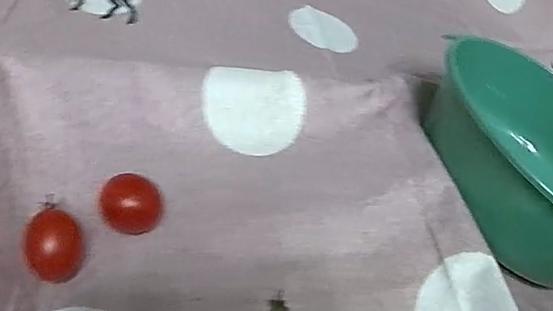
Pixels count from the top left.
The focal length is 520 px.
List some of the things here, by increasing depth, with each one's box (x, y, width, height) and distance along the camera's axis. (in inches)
- red cherry tomato: [24, 205, 58, 78], 8.3 in
- red cherry tomato: [99, 173, 64, 62], 9.4 in

